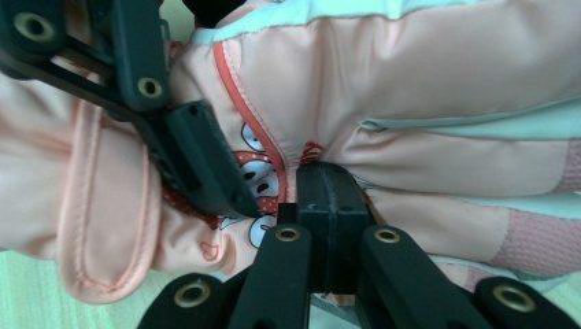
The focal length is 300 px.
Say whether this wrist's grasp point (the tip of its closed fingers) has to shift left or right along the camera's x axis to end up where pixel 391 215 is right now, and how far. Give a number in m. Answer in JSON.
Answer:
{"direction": "right", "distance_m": 0.026}

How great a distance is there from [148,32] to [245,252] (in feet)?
0.242

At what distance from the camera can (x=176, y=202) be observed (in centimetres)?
12.4

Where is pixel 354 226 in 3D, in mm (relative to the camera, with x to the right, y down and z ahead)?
(16, 16, 74)

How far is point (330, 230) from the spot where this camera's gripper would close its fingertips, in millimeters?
39

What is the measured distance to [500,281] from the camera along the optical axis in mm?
57

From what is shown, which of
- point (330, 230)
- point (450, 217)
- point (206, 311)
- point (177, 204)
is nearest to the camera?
point (206, 311)

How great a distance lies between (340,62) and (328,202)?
4.9 cm

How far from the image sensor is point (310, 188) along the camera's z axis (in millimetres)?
85

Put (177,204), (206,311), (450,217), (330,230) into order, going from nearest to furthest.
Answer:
(206,311) → (330,230) → (450,217) → (177,204)

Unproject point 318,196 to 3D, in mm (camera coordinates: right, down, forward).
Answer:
(8, 9, 80)

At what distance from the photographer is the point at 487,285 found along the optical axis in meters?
0.056

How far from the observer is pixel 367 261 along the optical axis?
0.213 ft

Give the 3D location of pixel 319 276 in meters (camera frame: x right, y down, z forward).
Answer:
(0.008, 0.029, 0.078)

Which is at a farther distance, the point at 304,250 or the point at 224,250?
the point at 224,250

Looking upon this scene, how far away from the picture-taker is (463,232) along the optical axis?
94mm

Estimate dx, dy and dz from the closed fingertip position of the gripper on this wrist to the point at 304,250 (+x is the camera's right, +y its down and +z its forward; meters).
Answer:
(-0.006, 0.012, -0.049)

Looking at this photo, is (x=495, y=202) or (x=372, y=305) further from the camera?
(x=495, y=202)

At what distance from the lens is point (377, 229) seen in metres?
0.071

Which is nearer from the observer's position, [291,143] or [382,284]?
[382,284]

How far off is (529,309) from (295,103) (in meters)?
0.083

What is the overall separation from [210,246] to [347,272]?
0.189 feet

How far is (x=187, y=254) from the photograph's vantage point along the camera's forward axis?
11.8cm

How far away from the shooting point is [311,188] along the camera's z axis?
0.085 meters

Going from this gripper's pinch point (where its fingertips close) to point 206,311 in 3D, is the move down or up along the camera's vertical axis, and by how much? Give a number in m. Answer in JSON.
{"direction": "down", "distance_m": 0.019}
